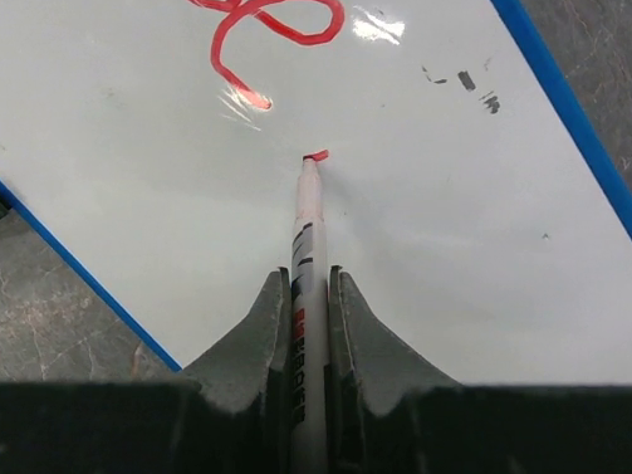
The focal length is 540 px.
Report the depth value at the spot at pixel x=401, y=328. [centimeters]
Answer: Approximately 21.1 cm
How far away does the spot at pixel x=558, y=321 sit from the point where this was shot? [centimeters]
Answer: Approximately 18.8 cm
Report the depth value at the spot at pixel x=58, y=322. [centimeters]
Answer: Approximately 27.1 cm
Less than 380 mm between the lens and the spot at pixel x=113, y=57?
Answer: Yep
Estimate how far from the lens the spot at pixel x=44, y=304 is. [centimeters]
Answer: Approximately 26.8 cm
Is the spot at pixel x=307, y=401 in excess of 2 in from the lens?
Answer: Yep
